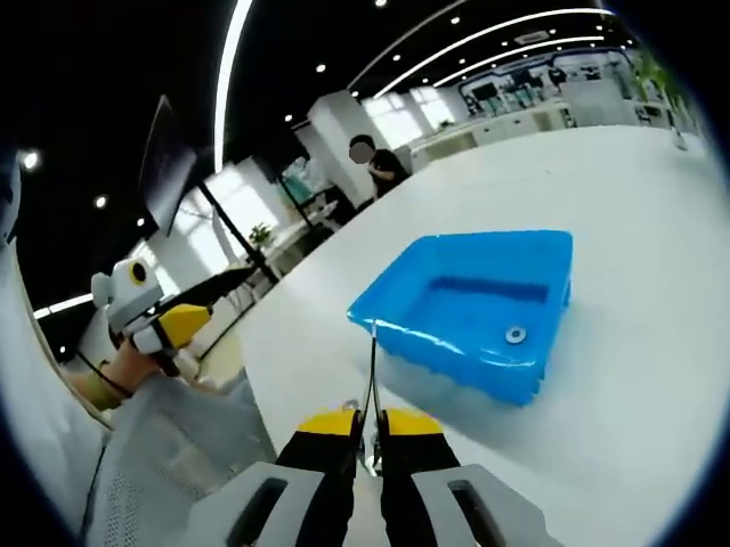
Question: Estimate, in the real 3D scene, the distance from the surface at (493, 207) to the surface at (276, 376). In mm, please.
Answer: 418mm.

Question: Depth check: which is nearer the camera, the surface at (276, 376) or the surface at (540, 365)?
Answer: The surface at (540, 365).

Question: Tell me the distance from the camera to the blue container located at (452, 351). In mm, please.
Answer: 126mm.

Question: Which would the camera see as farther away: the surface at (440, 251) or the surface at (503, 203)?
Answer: The surface at (503, 203).

